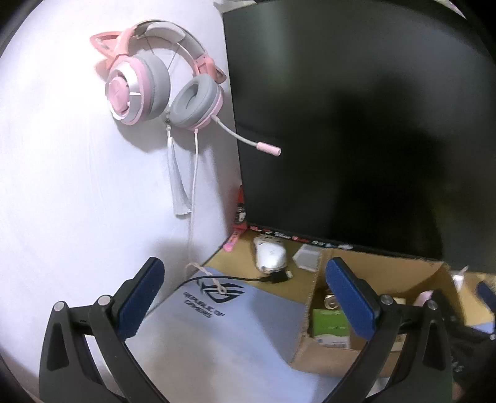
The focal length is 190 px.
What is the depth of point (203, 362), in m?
0.195
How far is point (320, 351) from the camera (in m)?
0.130
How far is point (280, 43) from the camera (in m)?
0.163
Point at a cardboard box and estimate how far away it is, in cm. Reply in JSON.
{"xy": [398, 277], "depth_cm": 21.3}
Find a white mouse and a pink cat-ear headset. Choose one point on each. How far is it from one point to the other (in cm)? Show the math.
White mouse: pixel (269, 248), depth ≈ 37.1 cm
Pink cat-ear headset: pixel (138, 81), depth ≈ 14.9 cm
Difference across the image ≈ 27.1 cm
Depth difference = 37.1 − 14.9 = 22.2 cm
Distance = √(difference across the image² + depth difference²) = √(27.1² + 22.2²) = 35.0 cm
